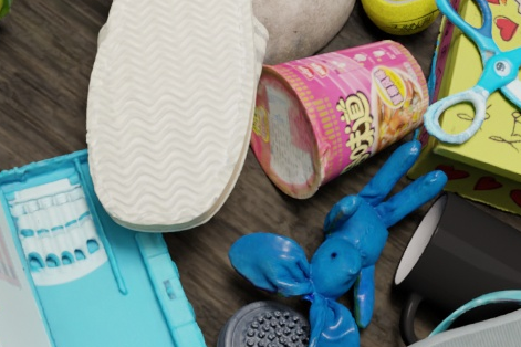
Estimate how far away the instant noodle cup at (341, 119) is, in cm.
72.1
